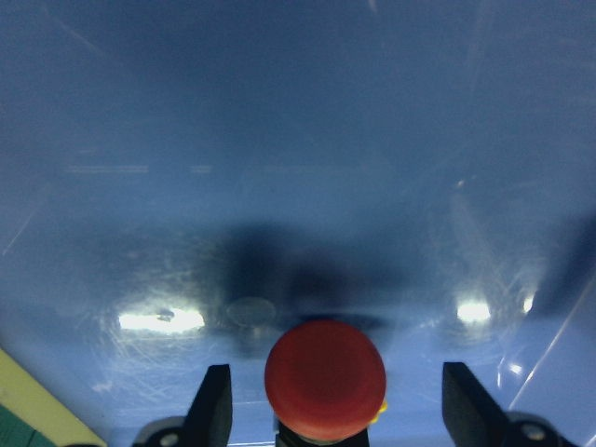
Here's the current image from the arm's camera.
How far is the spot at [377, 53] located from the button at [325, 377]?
9.4 centimetres
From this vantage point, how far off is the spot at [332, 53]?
9.2 centimetres
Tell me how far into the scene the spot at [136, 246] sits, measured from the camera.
12.6 centimetres
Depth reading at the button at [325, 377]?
13.4 centimetres
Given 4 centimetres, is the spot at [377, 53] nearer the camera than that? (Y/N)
N
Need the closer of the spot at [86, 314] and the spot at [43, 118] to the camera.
the spot at [43, 118]
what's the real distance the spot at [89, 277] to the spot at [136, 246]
2.2 centimetres
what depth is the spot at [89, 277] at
13.4 centimetres
